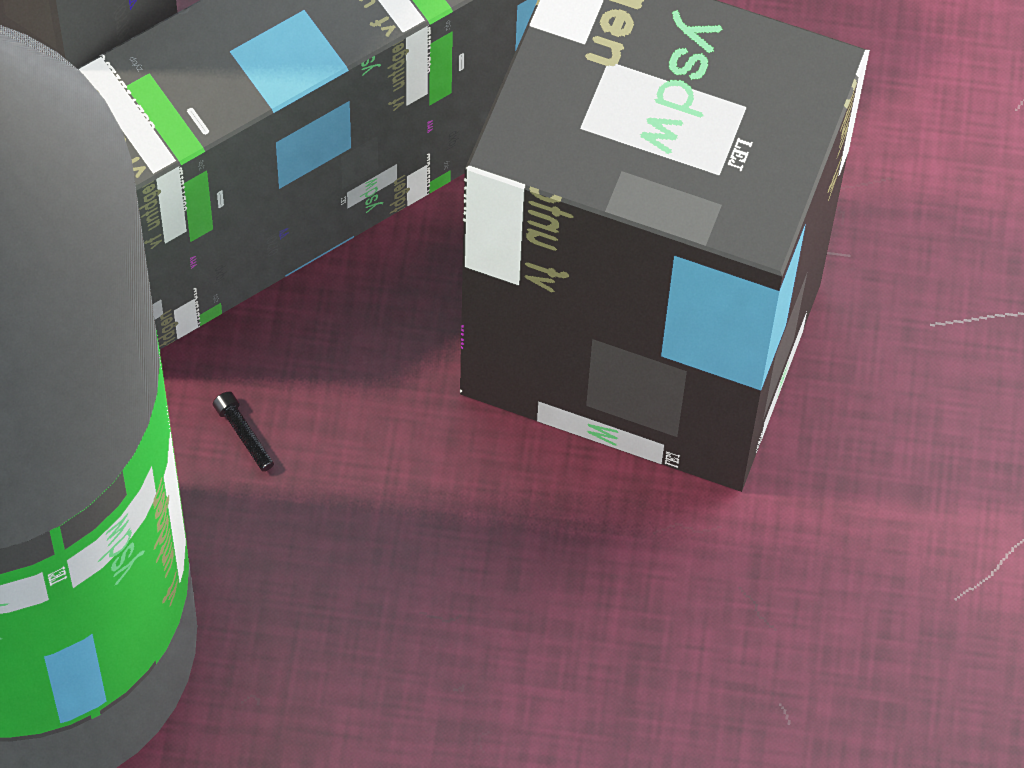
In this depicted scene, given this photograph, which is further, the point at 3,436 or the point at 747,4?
the point at 747,4

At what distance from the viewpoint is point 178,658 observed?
946 mm

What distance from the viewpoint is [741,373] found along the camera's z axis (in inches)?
36.72

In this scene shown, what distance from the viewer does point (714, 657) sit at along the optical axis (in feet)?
3.194

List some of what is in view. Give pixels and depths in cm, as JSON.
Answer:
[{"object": "box", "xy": [653, 223], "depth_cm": 88.6}]

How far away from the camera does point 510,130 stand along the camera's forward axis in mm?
896

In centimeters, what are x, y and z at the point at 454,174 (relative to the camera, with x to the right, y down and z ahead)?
(-1.6, -5.7, 102.8)

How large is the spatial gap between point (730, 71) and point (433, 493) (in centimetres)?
15.3

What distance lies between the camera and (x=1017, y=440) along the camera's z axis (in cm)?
100.2

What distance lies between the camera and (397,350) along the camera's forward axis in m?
1.009

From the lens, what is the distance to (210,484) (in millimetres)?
991

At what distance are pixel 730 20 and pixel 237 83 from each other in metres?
0.124

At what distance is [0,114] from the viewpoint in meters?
0.724

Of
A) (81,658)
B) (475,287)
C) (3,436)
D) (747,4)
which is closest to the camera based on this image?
(3,436)

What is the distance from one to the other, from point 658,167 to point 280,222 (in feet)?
0.444

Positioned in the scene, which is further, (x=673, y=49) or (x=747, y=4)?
(x=747, y=4)

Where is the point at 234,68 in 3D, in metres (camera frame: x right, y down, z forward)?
(-0.069, -0.078, 0.941)

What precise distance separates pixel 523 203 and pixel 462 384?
0.111 meters
